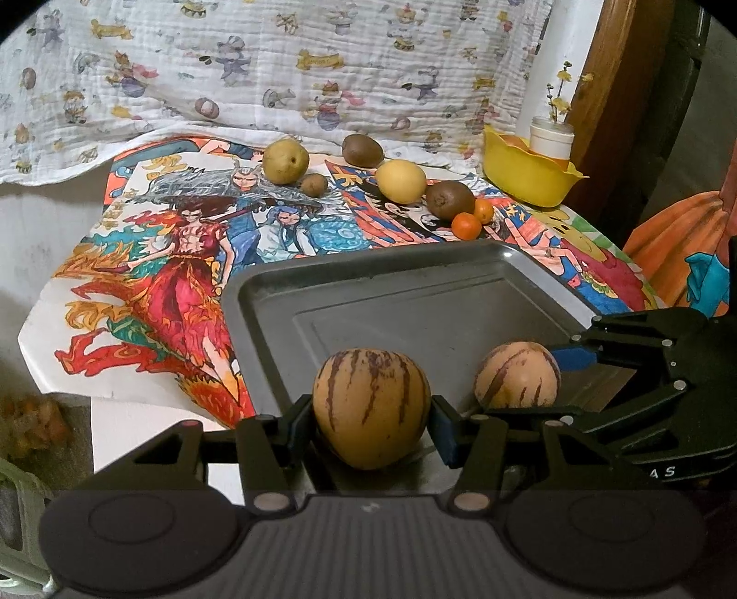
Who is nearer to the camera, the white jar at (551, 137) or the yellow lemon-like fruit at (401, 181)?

The yellow lemon-like fruit

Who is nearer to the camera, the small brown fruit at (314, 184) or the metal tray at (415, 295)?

The metal tray

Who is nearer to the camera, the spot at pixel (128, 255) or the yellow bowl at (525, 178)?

The spot at pixel (128, 255)

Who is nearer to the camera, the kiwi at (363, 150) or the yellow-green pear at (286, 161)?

The yellow-green pear

